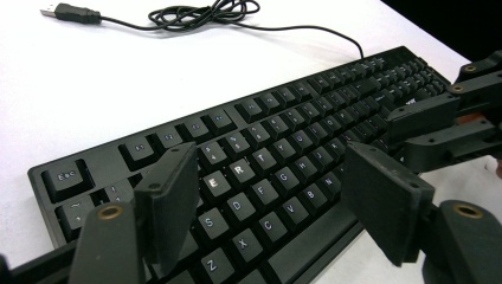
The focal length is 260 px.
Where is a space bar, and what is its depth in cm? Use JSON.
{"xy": [294, 258], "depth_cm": 14.2}
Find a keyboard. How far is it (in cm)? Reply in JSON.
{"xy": [274, 226], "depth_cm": 14.8}
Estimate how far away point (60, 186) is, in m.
0.127
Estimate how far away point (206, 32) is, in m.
0.279
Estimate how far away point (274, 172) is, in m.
0.174
